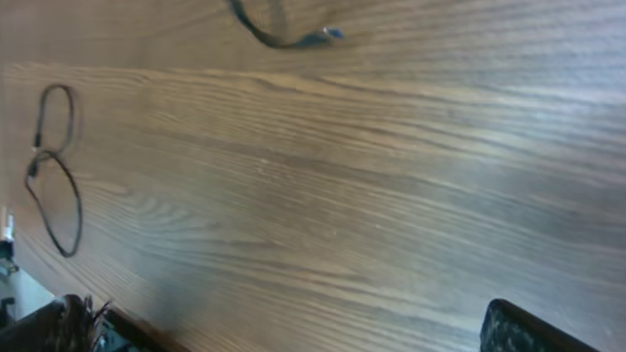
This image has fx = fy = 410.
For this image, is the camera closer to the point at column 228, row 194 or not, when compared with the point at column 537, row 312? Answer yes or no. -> no
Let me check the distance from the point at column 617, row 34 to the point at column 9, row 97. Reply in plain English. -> The segment joining the point at column 617, row 34 and the point at column 9, row 97 has a length of 939 millimeters.
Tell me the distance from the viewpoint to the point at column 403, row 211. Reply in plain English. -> The distance from the camera to the point at column 403, row 211 is 320 millimeters.
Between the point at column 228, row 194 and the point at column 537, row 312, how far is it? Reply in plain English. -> The direct distance between the point at column 537, row 312 and the point at column 228, row 194 works out to 293 millimeters.
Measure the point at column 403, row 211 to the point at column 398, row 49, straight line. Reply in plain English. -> The vector from the point at column 403, row 211 to the point at column 398, row 49 has a length of 123 millimeters.
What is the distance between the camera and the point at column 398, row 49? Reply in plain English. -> From the viewpoint of this photo, the point at column 398, row 49 is 307 millimeters away.
